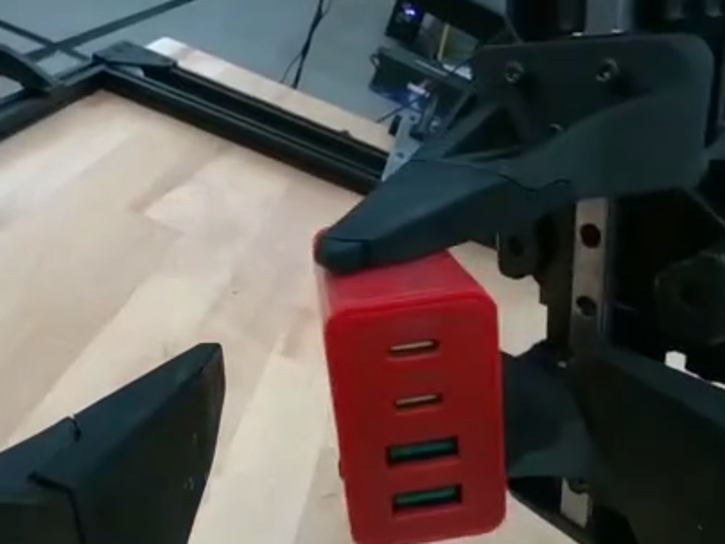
Compare the depth of pixel 645,187 and pixel 447,358; which is closer to the camera?
pixel 447,358
Give the 3D distance separating pixel 83,356 and pixel 178,487.
25.6 cm
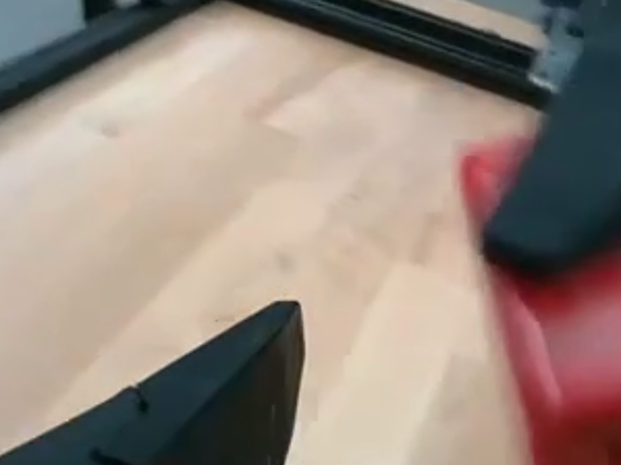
Compare the depth of pixel 541,337 and pixel 94,200; which is closer to the camera?
pixel 541,337
Give the 3D distance separating pixel 94,200 and pixel 79,295.
6.9 cm
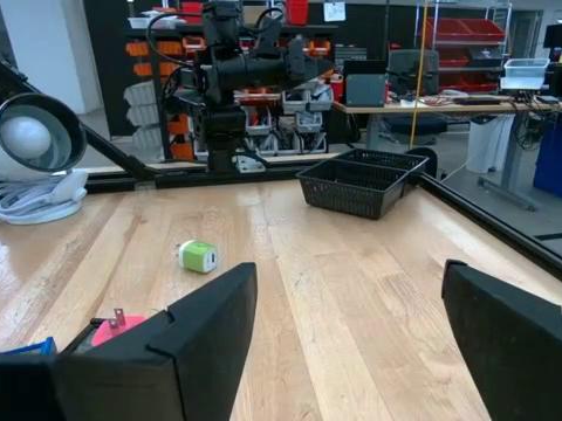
Compare the depth of pixel 501,136 and pixel 171,246; which is closer to the camera?
pixel 171,246
Give the 3D distance separating pixel 494,222 and pixel 83,246.
55.7 cm
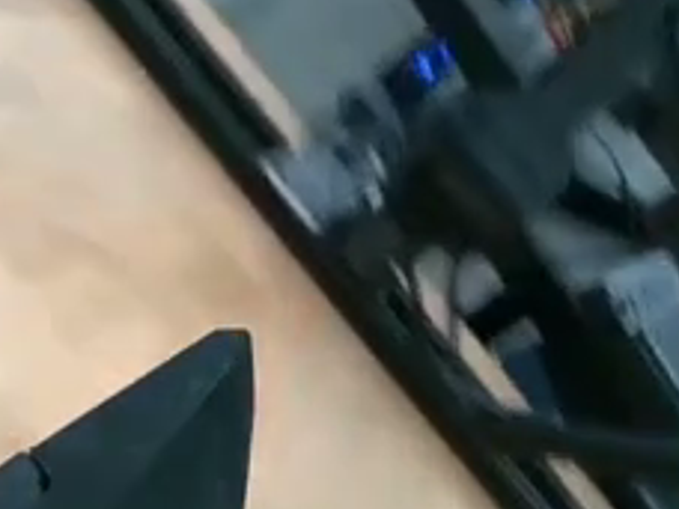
Compare the depth of pixel 501,385 and pixel 361,412; which is closer to the camera?
pixel 361,412
Give the 3D distance separating pixel 361,412 and pixel 507,63.
52.9 cm
